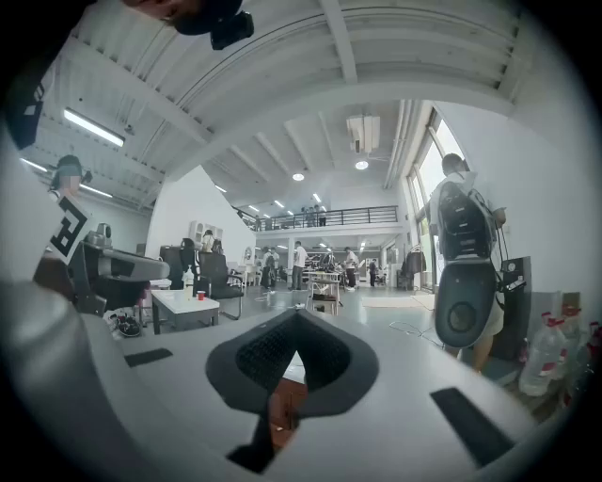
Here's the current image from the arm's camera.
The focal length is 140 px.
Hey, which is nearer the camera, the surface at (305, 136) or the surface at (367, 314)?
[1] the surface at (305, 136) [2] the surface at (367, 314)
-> 2
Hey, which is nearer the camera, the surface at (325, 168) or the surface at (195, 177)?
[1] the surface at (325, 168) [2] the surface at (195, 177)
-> 2
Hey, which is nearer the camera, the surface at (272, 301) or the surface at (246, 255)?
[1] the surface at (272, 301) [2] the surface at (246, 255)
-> 1
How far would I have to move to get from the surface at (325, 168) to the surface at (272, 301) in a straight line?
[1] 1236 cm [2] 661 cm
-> 2
